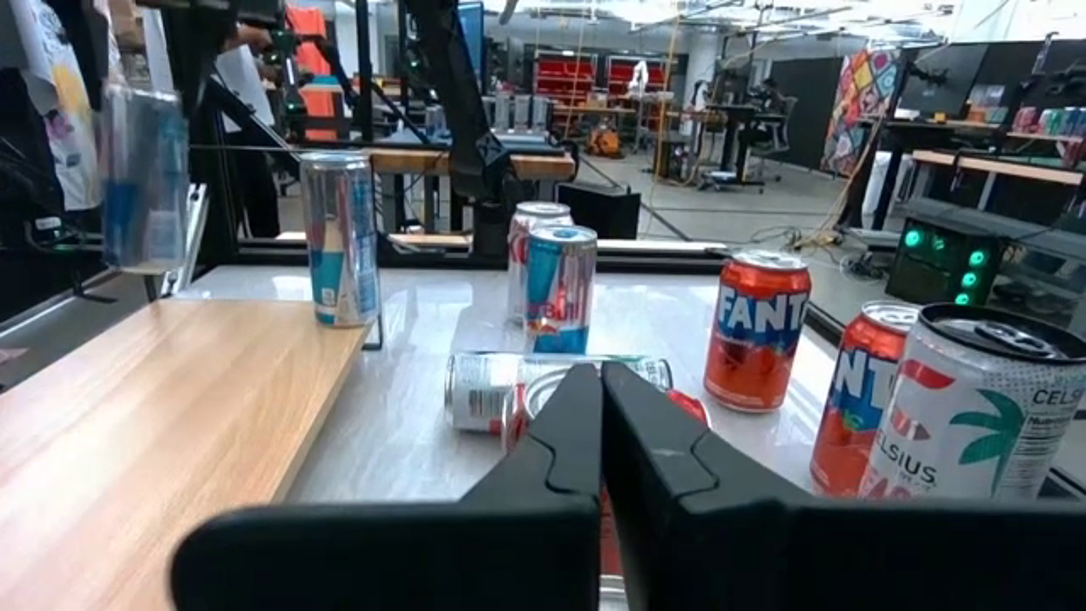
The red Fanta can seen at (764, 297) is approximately 6.3cm in width.
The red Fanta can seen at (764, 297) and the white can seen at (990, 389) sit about 21.4cm from each other.
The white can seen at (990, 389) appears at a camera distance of 19.8cm.
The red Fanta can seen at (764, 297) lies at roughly 40.8cm from the camera.
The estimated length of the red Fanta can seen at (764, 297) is 12.7cm.
